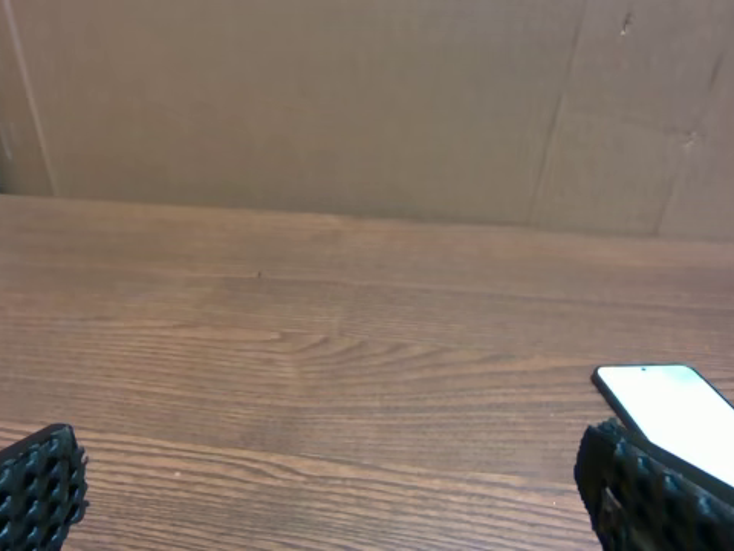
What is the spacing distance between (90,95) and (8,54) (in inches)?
4.73

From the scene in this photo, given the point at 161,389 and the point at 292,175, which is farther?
the point at 292,175

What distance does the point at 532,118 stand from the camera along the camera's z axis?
22.25 inches

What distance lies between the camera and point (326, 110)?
1.901 feet

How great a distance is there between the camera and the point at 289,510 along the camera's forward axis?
0.27m

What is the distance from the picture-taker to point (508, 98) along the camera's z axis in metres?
0.56

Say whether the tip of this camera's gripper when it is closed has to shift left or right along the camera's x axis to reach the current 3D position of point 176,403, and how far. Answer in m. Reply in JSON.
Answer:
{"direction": "left", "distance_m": 0.121}

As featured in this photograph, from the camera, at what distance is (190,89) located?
584 millimetres

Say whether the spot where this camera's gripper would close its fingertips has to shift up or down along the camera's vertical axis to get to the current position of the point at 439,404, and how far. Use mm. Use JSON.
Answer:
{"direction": "down", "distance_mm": 55}

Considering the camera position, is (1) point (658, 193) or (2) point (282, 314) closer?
(2) point (282, 314)

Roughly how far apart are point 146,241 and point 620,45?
53.9cm

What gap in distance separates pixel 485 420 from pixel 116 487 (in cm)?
23.2

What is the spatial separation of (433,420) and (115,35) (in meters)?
0.56

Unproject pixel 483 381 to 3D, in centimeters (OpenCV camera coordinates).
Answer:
(8.4, 7.8, 37.1)

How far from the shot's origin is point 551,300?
1.563 ft

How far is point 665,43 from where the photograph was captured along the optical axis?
1.715 ft

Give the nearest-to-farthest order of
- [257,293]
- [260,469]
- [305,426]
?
[260,469] < [305,426] < [257,293]

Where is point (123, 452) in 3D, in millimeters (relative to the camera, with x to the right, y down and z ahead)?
(-150, 109, 291)

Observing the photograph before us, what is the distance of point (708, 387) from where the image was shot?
1.209 feet

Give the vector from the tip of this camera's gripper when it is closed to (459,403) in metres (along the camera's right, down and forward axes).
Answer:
(0.073, 0.054, 0.256)

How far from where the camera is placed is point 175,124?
1.995 feet

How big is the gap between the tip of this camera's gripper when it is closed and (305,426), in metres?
0.24

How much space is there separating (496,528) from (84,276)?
16.60 inches

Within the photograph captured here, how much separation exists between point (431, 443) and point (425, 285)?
195 millimetres

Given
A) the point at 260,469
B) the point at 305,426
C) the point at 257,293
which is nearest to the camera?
the point at 260,469

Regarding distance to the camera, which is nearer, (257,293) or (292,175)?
(257,293)

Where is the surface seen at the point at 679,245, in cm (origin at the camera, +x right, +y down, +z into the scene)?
(35.4, -3.4, 59.7)
